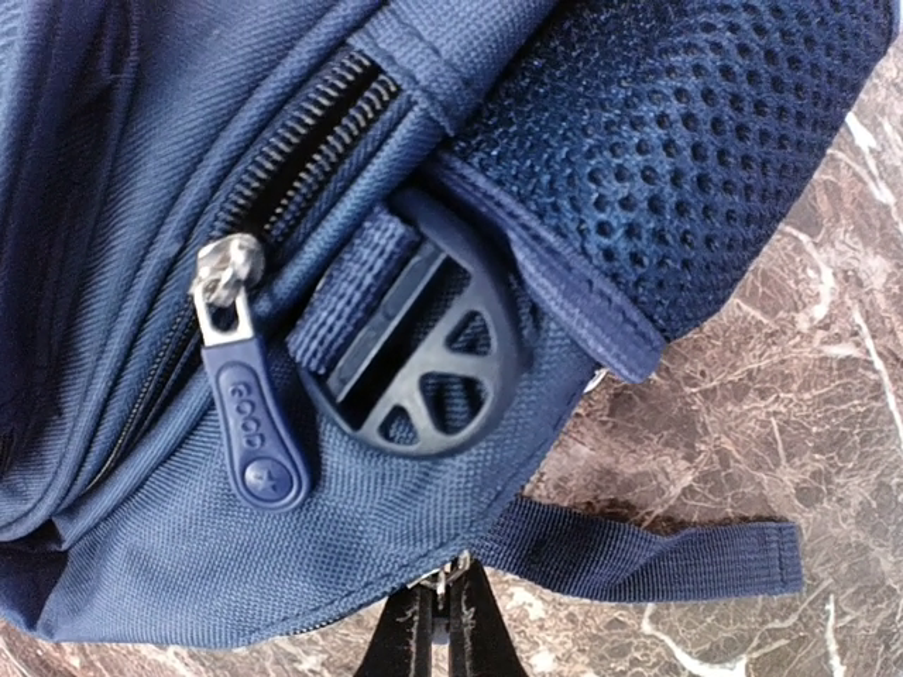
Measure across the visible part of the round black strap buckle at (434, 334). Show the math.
Actual span ≈ 3.3 cm
Edges: (378, 447), (481, 240)
Span in the image = √((481 - 378)² + (447 - 240)²) = 231 px
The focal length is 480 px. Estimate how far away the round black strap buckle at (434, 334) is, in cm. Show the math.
Depth = focal length · actual span / span in the image = 480 · 3.3 / 231 = 6.9 cm
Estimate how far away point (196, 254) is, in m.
0.07
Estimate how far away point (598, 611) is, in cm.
12.9
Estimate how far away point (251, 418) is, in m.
0.07
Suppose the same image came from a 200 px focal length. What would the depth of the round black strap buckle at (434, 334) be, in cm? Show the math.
Depth = focal length · actual span / span in the image = 200 · 3.3 / 231 = 2.9 cm
